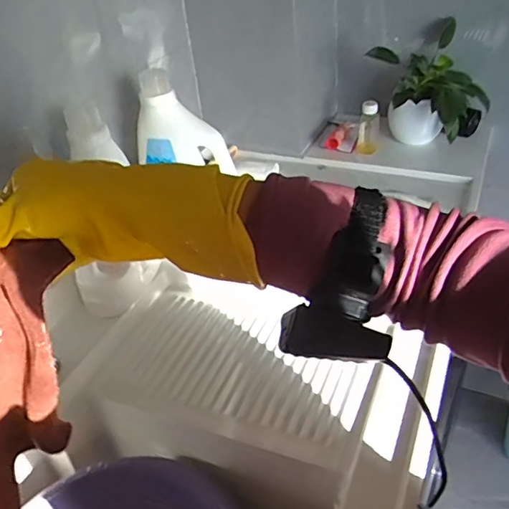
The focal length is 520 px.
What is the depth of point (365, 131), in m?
1.11
